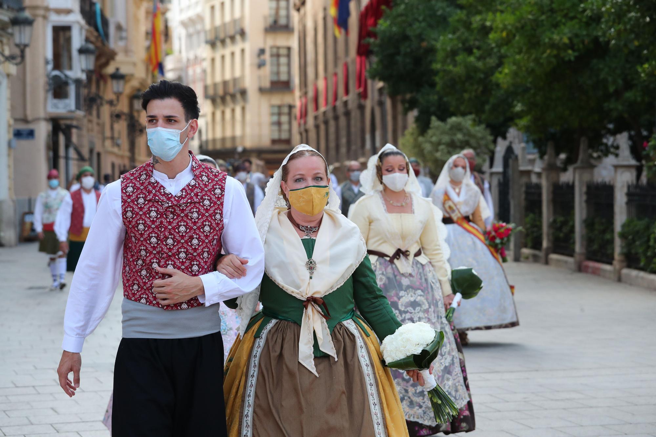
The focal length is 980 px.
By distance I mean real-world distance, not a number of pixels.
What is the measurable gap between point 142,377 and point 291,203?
1.01 metres

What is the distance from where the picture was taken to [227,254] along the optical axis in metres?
3.85

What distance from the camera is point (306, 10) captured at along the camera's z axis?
6153 centimetres

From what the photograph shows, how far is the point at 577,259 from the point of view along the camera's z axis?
17734 millimetres

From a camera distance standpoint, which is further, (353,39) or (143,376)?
(353,39)

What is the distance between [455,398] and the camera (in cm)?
620

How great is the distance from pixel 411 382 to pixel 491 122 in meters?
17.8

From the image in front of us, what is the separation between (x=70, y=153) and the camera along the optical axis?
3594 cm

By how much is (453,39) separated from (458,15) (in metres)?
0.63

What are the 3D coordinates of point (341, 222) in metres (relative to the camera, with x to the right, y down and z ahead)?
(0.06, 0.02, 4.29)

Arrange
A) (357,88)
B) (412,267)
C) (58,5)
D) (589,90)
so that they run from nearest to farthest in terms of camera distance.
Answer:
(412,267), (589,90), (58,5), (357,88)

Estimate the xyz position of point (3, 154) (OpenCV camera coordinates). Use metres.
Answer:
(-9.01, -1.78, 27.14)

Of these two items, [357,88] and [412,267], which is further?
[357,88]

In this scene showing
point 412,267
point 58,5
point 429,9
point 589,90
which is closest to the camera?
point 412,267

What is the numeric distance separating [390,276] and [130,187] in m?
3.01

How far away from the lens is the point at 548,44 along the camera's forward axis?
15414 mm

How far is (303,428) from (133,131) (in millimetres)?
32046

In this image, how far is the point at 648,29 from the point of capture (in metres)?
13.0

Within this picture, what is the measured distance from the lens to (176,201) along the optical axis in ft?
12.1

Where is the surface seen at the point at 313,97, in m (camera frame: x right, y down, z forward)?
(-0.92, -7.60, 61.50)

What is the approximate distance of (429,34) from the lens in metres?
25.3

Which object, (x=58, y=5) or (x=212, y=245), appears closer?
(x=212, y=245)

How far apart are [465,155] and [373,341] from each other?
10152 mm
